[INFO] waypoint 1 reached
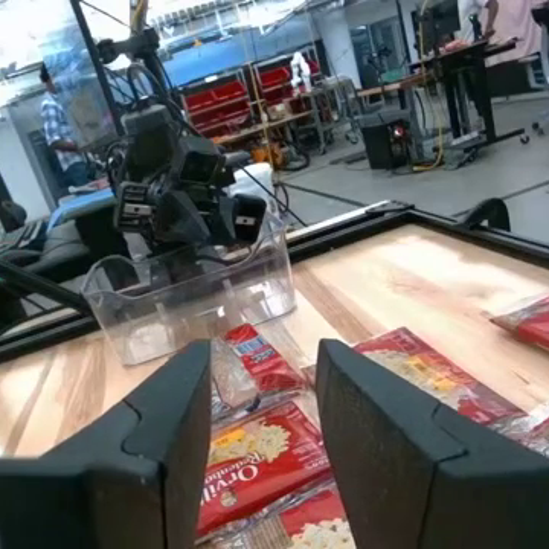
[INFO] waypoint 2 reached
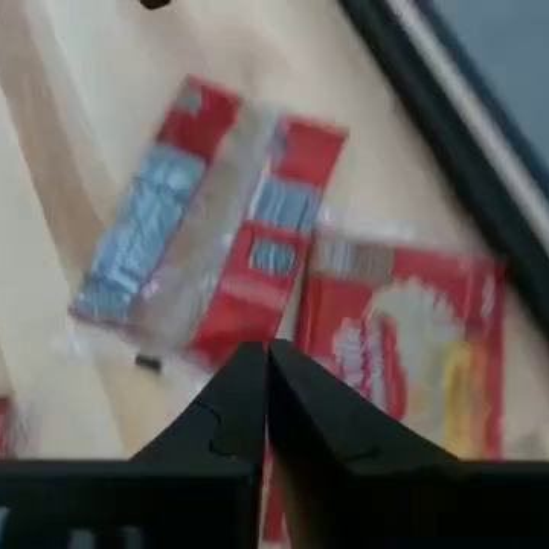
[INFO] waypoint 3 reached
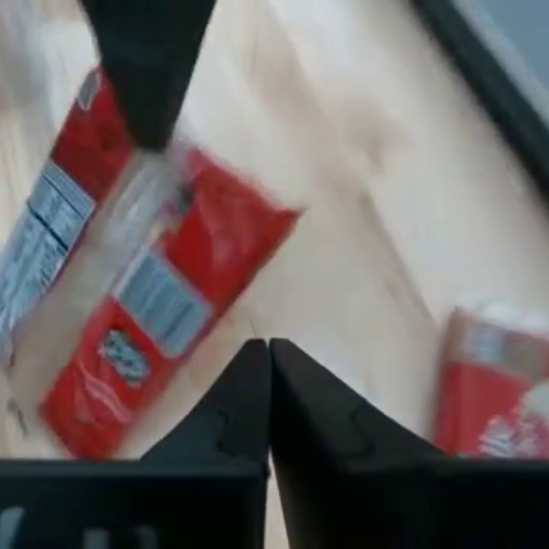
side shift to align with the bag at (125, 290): Left: 4.5 centimeters
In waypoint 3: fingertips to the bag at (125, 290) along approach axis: 8.1 centimeters
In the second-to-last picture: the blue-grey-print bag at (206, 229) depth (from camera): 28.5 centimeters
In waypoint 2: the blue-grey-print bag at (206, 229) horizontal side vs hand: Left
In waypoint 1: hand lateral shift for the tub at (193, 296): Left: 3.5 centimeters
